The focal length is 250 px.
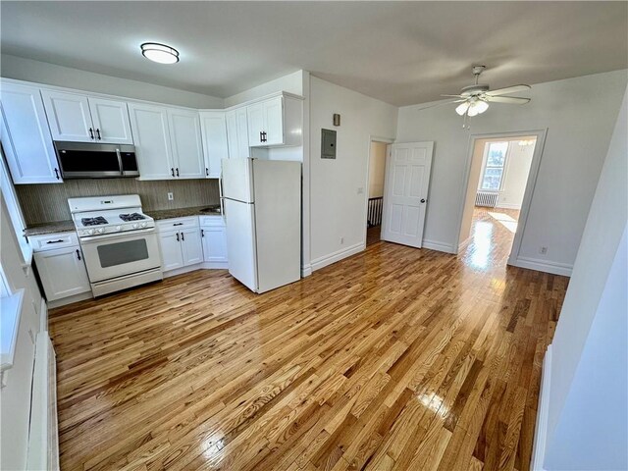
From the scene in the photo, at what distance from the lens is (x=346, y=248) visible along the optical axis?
14.8 ft

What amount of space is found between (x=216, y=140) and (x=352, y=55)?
233 cm

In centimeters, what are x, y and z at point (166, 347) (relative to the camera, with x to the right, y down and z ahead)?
(-133, 101, 225)

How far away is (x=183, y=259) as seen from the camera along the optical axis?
3.71m

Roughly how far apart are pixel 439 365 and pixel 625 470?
1.13 meters

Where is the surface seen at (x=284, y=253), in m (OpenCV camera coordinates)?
(-0.40, 0.25, 3.38)

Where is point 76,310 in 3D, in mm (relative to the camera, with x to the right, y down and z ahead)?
(-2654, 837, 2785)

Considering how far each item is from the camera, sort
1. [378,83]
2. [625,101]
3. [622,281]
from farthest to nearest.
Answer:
[378,83] > [625,101] > [622,281]

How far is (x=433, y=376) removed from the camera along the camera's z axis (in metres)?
1.96

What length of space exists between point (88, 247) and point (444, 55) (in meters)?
4.45

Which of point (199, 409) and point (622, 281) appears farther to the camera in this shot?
point (199, 409)

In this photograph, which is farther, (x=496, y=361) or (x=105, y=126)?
(x=105, y=126)

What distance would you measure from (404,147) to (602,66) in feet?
8.29

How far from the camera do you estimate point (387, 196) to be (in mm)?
5328

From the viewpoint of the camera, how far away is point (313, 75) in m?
3.21

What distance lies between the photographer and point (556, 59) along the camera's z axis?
271 cm

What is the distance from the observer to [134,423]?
160 cm

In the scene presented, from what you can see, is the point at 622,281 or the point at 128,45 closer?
the point at 622,281

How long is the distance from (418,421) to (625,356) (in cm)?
113

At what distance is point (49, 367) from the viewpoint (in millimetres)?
1871

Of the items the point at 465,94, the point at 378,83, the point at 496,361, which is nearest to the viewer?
the point at 496,361

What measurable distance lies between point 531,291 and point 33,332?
5127 millimetres

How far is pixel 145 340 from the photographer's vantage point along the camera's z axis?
7.71ft
